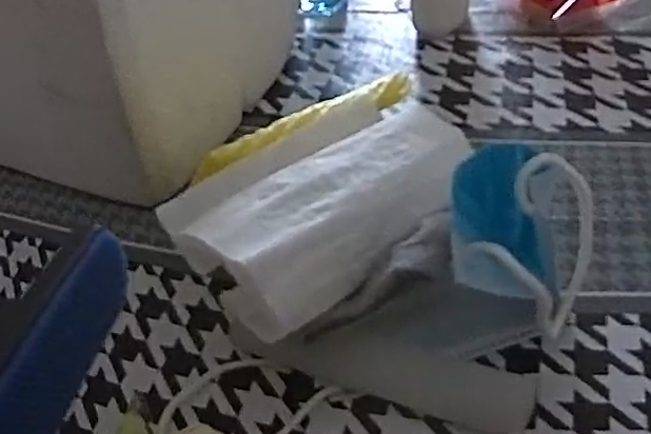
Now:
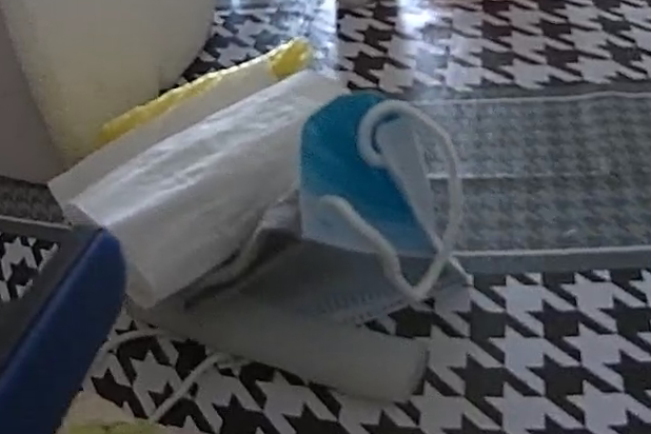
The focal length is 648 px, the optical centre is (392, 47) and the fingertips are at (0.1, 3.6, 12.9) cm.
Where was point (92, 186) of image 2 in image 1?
[207, 216]
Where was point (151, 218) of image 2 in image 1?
[282, 254]
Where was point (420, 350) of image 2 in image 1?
[530, 385]
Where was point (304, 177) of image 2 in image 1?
[455, 222]
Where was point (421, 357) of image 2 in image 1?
[532, 392]
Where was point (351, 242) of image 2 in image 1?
[505, 289]
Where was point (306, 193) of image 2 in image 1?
[456, 238]
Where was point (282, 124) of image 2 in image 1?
[401, 163]
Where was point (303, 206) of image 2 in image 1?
[455, 251]
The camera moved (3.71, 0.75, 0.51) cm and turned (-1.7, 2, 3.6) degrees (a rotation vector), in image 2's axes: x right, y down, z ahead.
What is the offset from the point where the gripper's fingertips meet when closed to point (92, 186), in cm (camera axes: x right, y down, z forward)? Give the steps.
Same point in image 1: (207, 216)
Lens distortion: too large to triangulate
Depth ≈ 20.2 cm
Right of the camera ≈ -10.4 cm
Down from the camera ≈ 4.8 cm
From the fingertips = (right, down, depth) − fingertips = (-10.4, 4.8, 20.2) − (0.1, 3.6, 12.9) = (-10.5, 1.2, 7.3) cm
If I closed now, would that point be between the fingertips? no
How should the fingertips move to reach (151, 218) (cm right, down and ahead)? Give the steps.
Same point in image 1: (282, 254)
Lens distortion: too large to triangulate
Depth ≈ 18.1 cm
Right of the camera ≈ -7.3 cm
Down from the camera ≈ 5.2 cm
From the fingertips = (right, down, depth) − fingertips = (-7.3, 5.2, 18.1) − (0.1, 3.6, 12.9) = (-7.4, 1.6, 5.2) cm
If I closed now, would that point be between the fingertips? no
